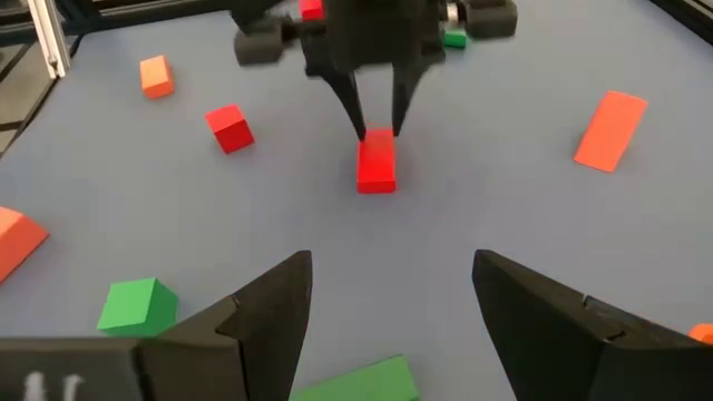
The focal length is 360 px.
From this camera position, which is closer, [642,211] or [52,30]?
[642,211]

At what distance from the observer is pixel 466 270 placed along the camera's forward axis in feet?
0.792

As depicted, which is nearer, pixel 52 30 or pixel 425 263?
pixel 425 263

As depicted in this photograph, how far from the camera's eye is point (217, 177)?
1.022 ft

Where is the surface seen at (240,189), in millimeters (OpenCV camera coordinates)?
(-99, -11, 301)

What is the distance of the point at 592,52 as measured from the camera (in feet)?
1.212

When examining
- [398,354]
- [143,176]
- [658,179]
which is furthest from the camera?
[143,176]

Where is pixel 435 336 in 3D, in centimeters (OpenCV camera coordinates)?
(4.7, 8.1, 21.8)

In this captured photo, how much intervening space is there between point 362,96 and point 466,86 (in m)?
0.103

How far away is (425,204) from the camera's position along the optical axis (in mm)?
276

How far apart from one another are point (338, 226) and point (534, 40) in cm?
30.8

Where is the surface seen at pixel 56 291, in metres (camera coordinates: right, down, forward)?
(-0.219, 0.064, 0.260)

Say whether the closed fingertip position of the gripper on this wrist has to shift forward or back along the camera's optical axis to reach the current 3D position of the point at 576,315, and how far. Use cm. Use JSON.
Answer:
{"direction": "back", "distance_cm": 4.4}

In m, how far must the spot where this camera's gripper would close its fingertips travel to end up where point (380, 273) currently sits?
0.140

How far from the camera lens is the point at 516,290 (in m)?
0.082

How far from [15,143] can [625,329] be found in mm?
508

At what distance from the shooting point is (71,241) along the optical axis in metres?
0.286

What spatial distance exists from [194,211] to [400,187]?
0.168 metres

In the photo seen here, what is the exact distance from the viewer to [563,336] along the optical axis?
0.067 m

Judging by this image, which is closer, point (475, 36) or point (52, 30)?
point (475, 36)

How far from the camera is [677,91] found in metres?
0.324

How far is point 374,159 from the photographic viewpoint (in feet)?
0.953

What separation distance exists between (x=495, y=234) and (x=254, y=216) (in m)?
0.181

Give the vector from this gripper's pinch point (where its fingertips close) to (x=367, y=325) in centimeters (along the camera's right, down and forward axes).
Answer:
(-0.5, 5.8, 11.6)

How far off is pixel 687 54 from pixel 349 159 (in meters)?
0.353

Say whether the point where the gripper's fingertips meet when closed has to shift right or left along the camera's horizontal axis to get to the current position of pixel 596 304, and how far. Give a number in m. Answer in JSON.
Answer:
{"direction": "right", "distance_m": 0.036}

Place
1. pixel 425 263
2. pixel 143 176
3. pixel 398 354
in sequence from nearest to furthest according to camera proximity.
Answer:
pixel 398 354, pixel 425 263, pixel 143 176
